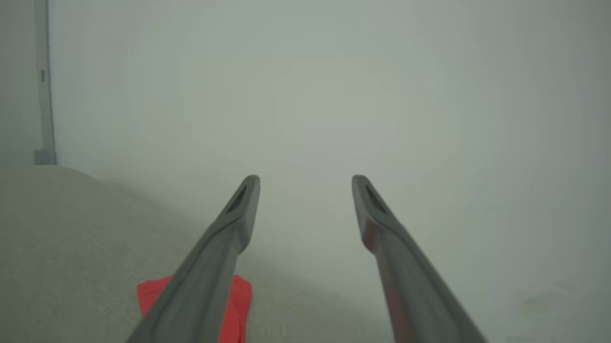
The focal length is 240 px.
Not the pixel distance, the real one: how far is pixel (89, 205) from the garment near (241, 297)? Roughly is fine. approximately 35 centimetres
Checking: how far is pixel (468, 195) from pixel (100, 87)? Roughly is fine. approximately 97 centimetres
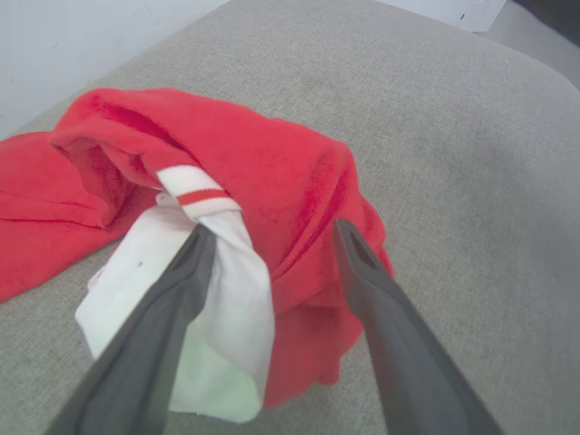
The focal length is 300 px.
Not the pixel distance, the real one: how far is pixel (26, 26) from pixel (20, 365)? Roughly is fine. approximately 39 centimetres
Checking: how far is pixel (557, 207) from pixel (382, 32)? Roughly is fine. approximately 30 centimetres
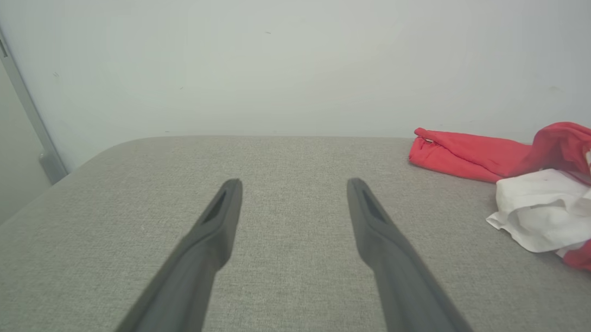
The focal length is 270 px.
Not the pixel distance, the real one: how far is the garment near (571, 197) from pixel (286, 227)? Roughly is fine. approximately 26 centimetres
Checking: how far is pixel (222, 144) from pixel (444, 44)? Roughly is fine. approximately 50 centimetres
